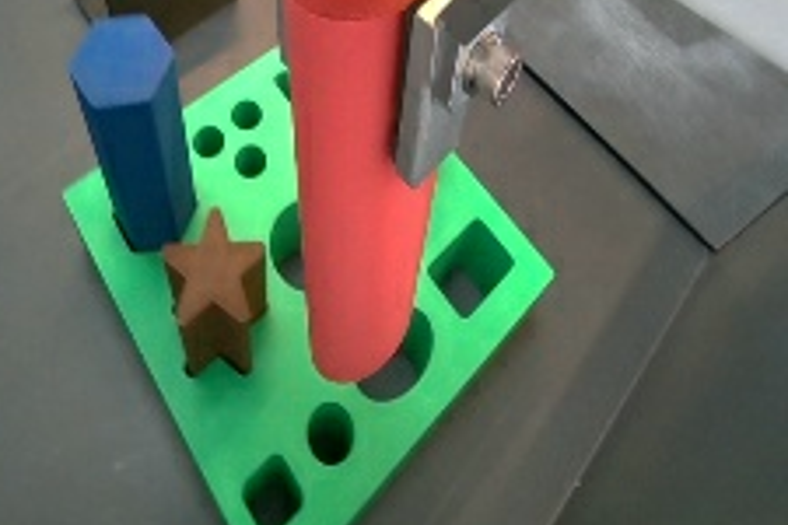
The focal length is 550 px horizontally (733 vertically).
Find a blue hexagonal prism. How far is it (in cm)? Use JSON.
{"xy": [124, 75], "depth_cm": 26.7}
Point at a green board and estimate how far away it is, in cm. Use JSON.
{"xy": [292, 460], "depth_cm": 29.5}
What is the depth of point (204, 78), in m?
0.470
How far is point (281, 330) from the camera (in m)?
0.326
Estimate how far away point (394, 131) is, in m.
0.139
